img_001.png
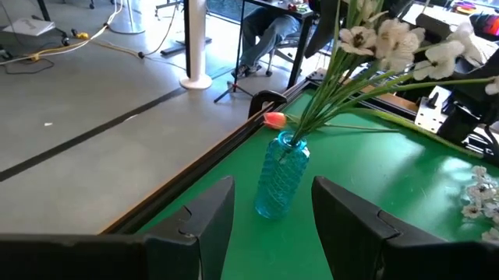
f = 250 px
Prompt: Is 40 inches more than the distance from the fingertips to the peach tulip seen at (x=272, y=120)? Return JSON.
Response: {"estimate": true}

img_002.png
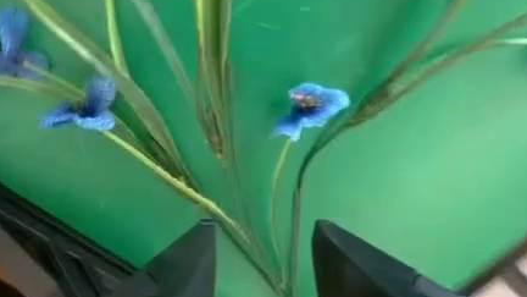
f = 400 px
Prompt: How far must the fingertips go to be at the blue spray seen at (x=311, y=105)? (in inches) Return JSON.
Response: {"estimate_in": 4.1}

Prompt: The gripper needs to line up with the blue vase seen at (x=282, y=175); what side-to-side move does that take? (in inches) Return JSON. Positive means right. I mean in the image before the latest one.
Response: {"right_in": 1.1}

